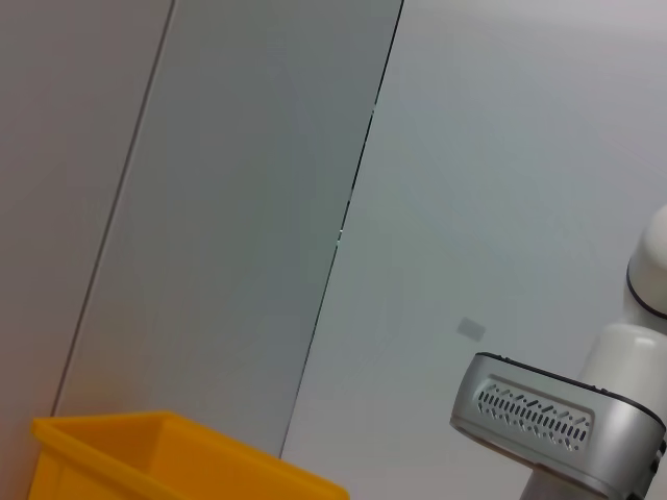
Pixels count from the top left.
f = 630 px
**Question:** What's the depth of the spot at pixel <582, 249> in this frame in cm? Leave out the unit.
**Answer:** 73.4

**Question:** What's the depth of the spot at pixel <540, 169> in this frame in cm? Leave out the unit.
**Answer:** 76.2

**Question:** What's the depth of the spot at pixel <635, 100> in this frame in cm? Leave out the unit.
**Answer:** 73.5

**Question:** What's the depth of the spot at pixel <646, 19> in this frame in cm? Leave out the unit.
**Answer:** 74.1

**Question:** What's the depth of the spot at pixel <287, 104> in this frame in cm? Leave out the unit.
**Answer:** 65.6

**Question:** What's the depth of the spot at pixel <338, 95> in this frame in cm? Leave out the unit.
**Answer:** 74.6

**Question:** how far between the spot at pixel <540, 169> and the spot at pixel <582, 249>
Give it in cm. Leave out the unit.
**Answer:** 10.7

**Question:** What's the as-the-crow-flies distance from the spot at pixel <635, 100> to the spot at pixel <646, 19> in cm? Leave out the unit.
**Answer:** 9.8

